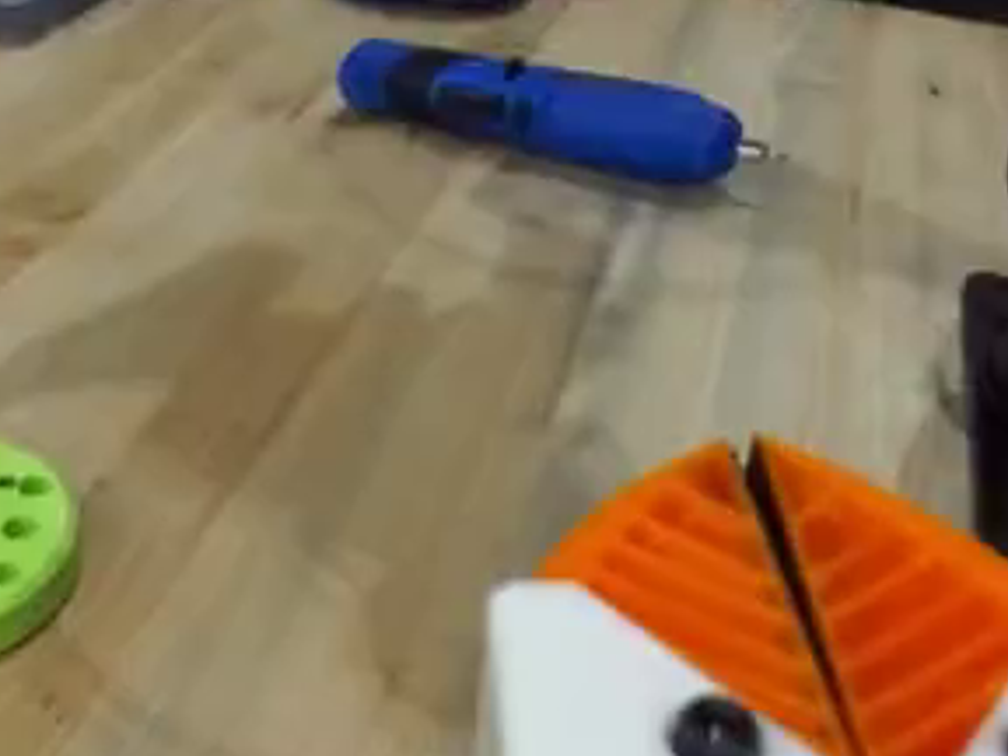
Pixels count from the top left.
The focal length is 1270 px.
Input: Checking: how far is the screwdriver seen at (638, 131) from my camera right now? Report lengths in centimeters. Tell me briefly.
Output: 61 centimeters or so.
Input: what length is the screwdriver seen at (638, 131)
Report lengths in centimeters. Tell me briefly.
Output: It's 21 centimeters long.
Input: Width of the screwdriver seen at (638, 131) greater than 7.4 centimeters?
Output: no
